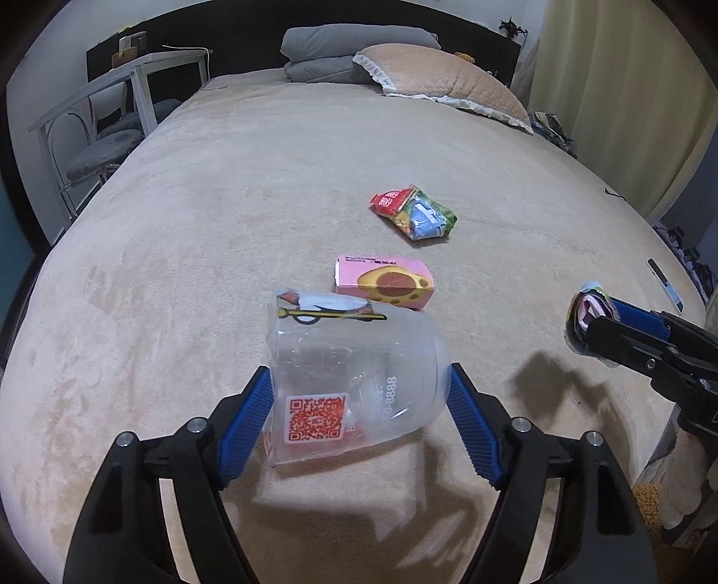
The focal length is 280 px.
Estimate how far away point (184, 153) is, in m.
0.307
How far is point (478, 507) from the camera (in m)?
0.110
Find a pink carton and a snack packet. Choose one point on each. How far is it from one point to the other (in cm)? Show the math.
Pink carton: pixel (395, 280), depth ≈ 16.6 cm
Snack packet: pixel (409, 210), depth ≈ 21.9 cm
Offset in the image plane ≈ 6.6 cm
Depth offset = 21.9 - 16.6 = 5.3 cm
Distance = √(offset in the image plane² + depth offset²) = √(6.6² + 5.3²) = 8.5 cm
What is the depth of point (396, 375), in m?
0.102
